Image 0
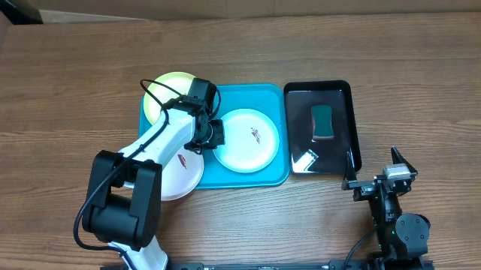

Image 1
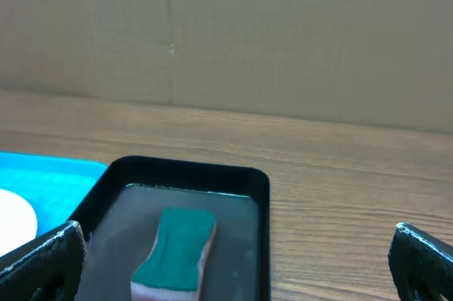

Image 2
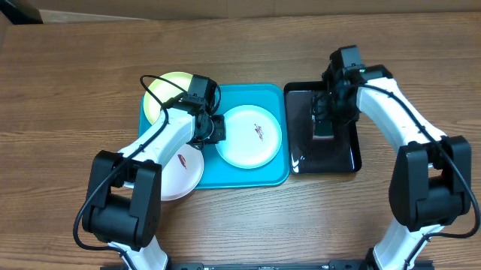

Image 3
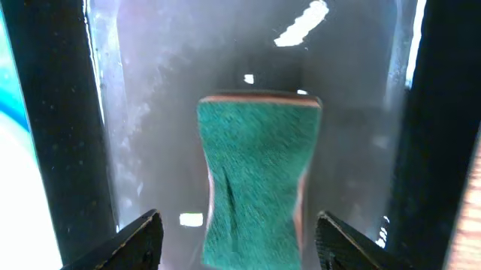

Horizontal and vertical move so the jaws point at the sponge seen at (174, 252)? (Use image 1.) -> 54 mm left, then 146 mm down
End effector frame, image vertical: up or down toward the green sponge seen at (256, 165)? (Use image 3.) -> up
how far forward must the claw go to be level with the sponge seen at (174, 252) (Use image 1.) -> approx. 133 mm
